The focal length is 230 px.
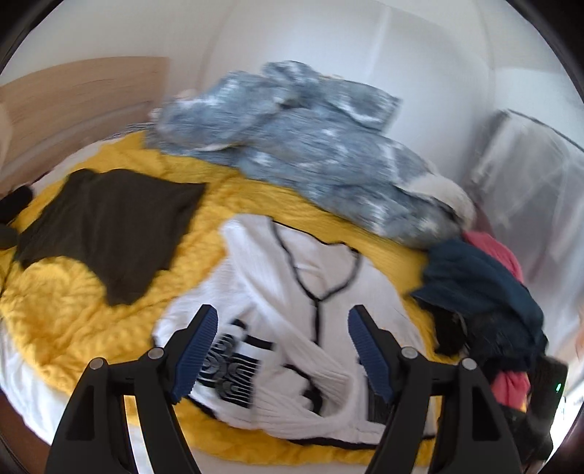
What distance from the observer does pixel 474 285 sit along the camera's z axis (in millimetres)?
352

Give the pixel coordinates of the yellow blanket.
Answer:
(65, 310)

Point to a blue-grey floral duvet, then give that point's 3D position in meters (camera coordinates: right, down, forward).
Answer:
(310, 145), at (0.061, -0.235, 0.461)

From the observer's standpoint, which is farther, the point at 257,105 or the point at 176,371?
the point at 257,105

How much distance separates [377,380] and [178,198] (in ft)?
1.408

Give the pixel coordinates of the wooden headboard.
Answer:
[73, 95]

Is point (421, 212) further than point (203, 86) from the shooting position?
No

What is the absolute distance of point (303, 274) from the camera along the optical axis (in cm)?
39.5

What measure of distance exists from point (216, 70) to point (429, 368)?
4.372ft

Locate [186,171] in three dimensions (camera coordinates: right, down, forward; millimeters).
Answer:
(-269, -217, 550)

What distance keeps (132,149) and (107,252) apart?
492 millimetres

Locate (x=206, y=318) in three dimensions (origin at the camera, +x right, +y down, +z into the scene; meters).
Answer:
(-0.036, 0.032, 0.097)

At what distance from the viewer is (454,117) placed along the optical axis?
0.913 meters

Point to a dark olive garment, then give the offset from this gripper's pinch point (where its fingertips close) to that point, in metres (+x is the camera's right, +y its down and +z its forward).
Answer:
(109, 226), offset (-0.315, -0.078, 0.182)

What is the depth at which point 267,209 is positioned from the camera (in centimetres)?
54.2

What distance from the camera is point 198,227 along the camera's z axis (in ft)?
1.269

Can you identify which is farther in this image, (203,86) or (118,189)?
(203,86)

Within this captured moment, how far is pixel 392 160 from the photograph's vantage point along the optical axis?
0.522m

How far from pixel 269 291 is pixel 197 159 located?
50.6 cm

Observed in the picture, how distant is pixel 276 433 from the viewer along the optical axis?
16.4 centimetres

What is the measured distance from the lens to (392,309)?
1.271 ft
